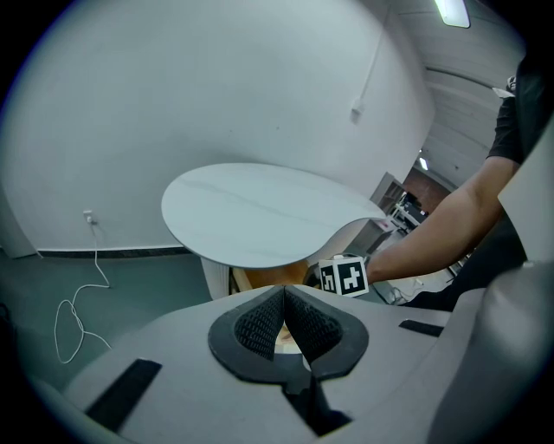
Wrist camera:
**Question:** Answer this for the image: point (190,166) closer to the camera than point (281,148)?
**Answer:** Yes

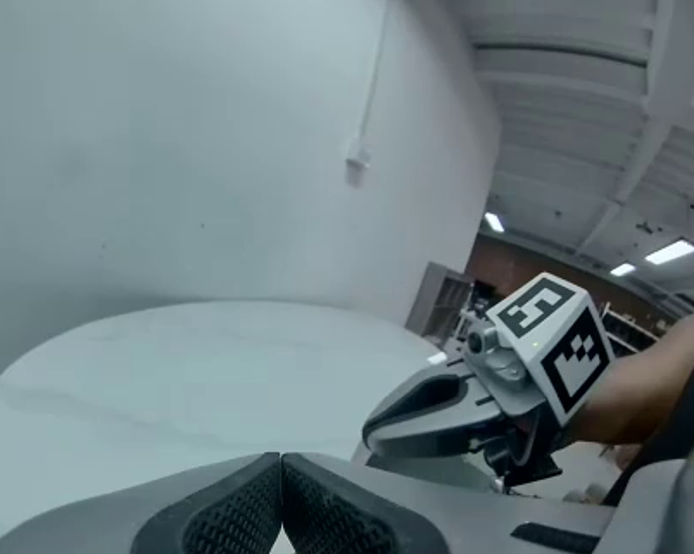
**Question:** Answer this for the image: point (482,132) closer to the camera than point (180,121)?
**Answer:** No

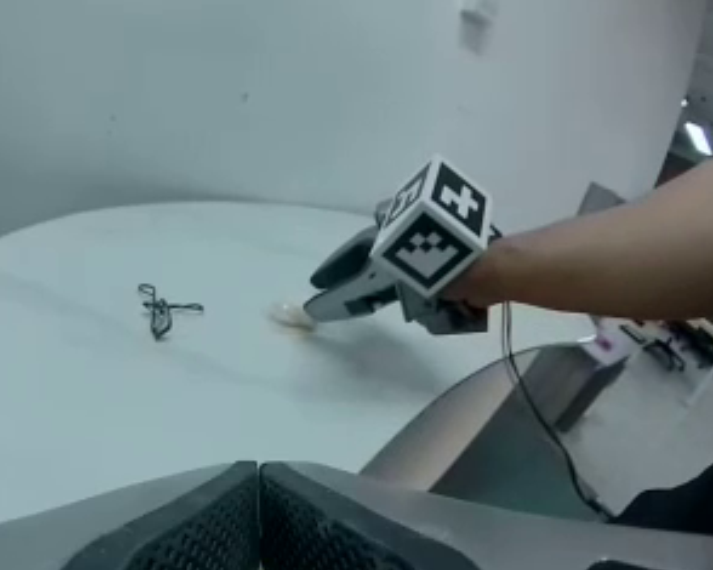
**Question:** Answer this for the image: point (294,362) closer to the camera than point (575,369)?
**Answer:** Yes

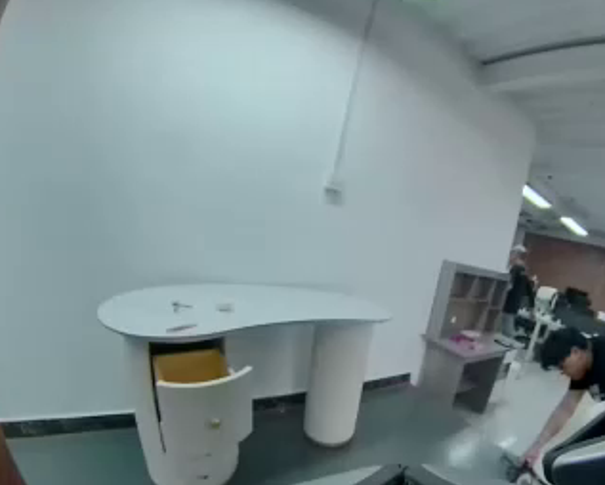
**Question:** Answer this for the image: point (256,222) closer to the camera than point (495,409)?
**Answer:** Yes

